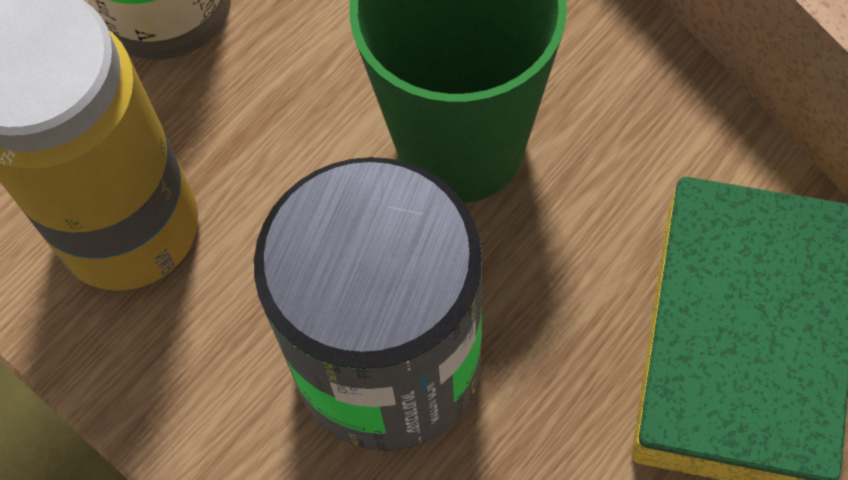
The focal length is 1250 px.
**Question:** depth of the cup at <460, 62>
[centimetres] Return JSON.
**Answer:** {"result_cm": 52.9}

**Question:** what depth is the can at <375, 299> at
[centimetres] Return JSON.
**Answer:** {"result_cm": 39.5}

**Question:** Of the spot at <403, 176> and the spot at <803, 251>, which sits deeper in the scene? Return JSON.
**Answer:** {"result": "spot at <803, 251>"}

**Question:** So how far away from us is the spot at <161, 108> in this picture? [centimetres] Return JSON.
**Answer:** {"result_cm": 55.4}

**Question:** Of the spot at <145, 114> and the spot at <297, 40>, is the latter farther from the camera? Return JSON.
**Answer:** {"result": true}

**Question:** Which one is less deep in the scene, the spot at <265, 477> or the spot at <37, 140>? Return JSON.
**Answer:** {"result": "spot at <37, 140>"}

**Question:** Say how far the can at <375, 299> is from the cup at <460, 62>. [centimetres] Return JSON.
**Answer:** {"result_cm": 16.6}

**Question:** Can you measure the spot at <297, 40> to the spot at <161, 108>? [centimetres] Return JSON.
**Answer:** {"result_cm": 6.8}

